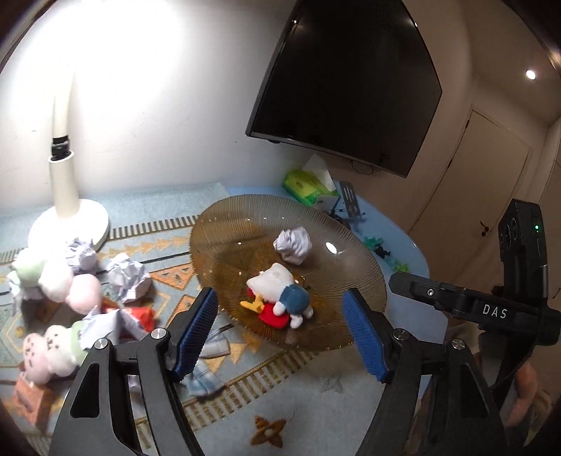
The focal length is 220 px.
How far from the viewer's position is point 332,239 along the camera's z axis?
0.364 meters

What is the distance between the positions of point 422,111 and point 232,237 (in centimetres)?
87.6

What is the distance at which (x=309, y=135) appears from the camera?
1.299ft

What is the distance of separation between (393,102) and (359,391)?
2.259ft

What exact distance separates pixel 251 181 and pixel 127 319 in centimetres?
45.2

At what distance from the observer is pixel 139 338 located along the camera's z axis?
130mm

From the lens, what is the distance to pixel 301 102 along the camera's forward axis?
13.05 inches

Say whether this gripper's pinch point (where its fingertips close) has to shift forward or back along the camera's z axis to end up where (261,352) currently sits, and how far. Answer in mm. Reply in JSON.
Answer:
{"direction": "forward", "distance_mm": 83}

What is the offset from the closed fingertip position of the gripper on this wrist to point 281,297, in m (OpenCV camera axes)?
(0.003, 0.039, 0.114)

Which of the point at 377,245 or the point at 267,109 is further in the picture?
the point at 377,245

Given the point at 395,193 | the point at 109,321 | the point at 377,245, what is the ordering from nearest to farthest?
the point at 109,321, the point at 377,245, the point at 395,193

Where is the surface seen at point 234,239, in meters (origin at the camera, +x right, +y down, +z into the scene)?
(-0.068, 0.007, 0.328)

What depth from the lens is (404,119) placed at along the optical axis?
57.3 centimetres

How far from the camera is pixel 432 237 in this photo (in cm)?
204.3

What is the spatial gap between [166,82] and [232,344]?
1.320ft

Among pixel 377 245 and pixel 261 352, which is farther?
pixel 377 245

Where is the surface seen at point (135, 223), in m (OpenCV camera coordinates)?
(-0.232, -0.018, 0.295)

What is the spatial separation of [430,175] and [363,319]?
6.736ft

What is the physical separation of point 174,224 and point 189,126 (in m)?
0.186

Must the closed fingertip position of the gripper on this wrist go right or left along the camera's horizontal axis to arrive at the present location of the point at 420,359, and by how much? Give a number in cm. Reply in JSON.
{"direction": "right", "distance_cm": 5.2}

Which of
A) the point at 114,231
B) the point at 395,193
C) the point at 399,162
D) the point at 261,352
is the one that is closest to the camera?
the point at 261,352

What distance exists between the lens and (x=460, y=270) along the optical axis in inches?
69.11

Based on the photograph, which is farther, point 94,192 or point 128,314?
point 94,192

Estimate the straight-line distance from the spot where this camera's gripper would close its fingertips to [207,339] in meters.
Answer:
0.123

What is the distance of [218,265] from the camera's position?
0.288m

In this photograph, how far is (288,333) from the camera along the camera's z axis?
0.770ft

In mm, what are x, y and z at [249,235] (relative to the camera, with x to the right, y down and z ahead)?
(-47, 1, 348)
